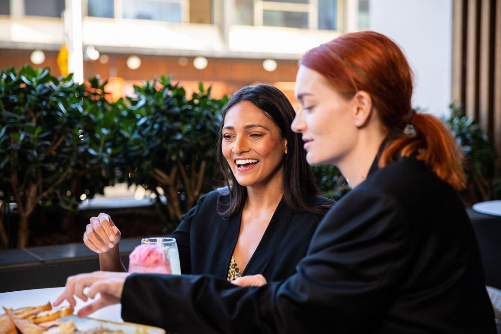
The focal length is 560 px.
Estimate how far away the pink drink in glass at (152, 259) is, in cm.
137.7
